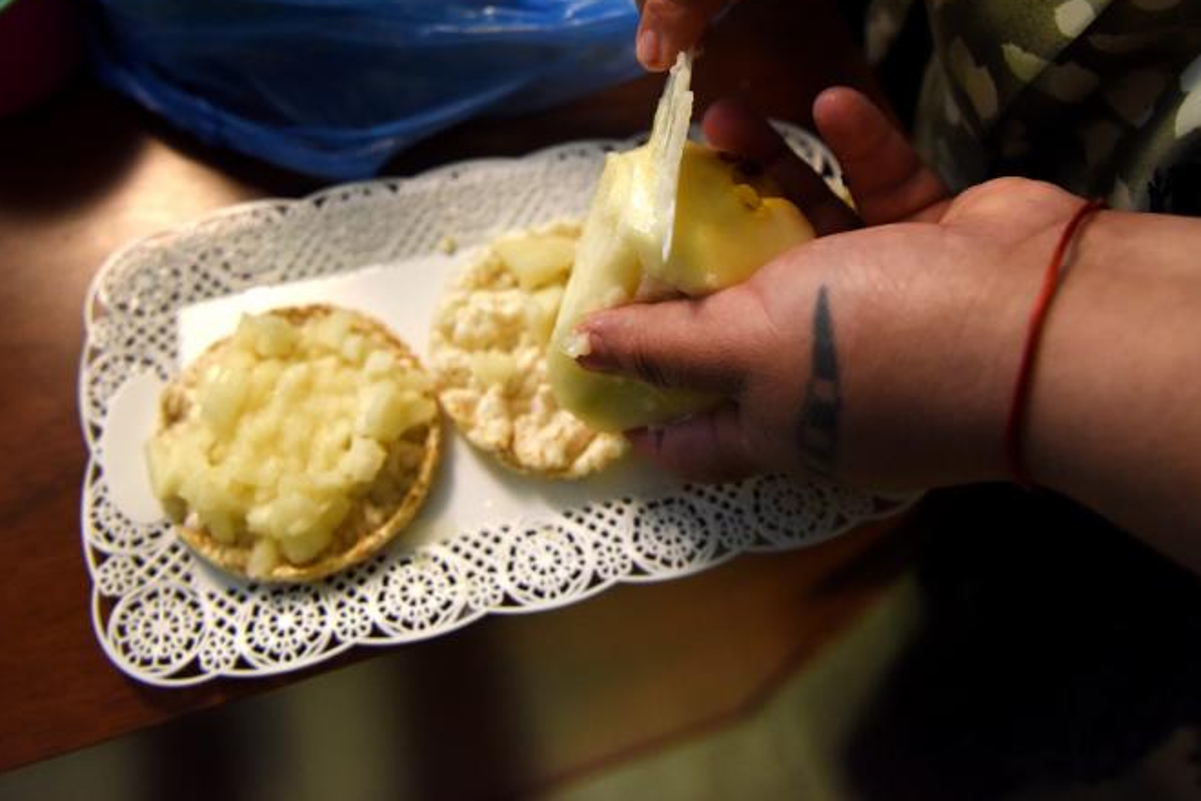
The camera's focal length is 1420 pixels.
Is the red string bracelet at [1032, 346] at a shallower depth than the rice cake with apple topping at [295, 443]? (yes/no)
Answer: Yes.
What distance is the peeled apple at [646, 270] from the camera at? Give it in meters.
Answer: 0.392 meters.
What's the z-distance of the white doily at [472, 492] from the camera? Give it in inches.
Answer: 18.4 inches.
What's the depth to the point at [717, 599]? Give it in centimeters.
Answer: 46.9 centimeters.
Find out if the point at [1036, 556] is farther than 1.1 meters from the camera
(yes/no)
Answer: No.
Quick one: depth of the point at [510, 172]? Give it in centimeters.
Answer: 52.7 centimeters.
